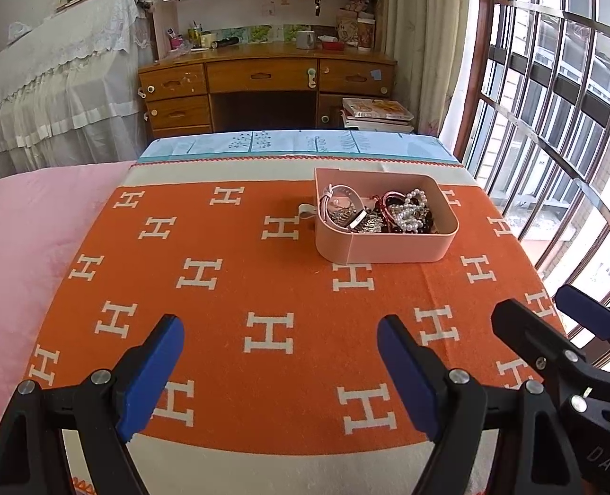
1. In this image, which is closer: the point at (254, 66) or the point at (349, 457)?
I'd say the point at (349, 457).
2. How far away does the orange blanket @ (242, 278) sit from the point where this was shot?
Around 31.2 centimetres.
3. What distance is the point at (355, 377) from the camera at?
24.0 centimetres from the camera.
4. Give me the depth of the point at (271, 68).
Roughly 106.5 centimetres.
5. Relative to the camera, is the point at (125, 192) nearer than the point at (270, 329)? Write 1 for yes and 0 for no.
0
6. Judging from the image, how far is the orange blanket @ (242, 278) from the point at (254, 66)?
My estimate is 110.2 centimetres.
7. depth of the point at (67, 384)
Its depth is about 19.9 centimetres.
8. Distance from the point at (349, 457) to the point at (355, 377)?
About 7.5 centimetres, straight-line.
